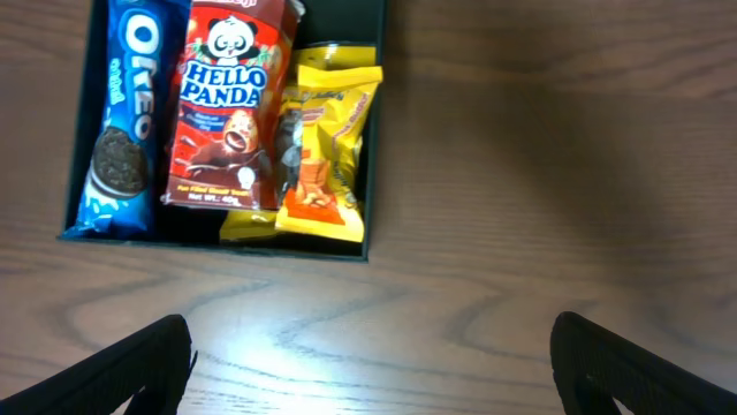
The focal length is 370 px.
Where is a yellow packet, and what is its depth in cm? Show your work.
Location: (318, 212)
Opposite edges: (319, 235), (338, 71)
Size in pixels = √((338 − 319)² + (235 − 71)²) = 165 px
Real size ≈ 10.5 cm
Depth = focal length × real size ÷ size in pixels = 370 × 10.5 ÷ 165 = 23.5 cm
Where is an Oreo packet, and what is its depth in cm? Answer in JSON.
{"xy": [146, 22], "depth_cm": 24.5}
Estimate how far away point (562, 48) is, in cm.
32.7
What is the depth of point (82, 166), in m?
0.239
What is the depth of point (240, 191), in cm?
22.9
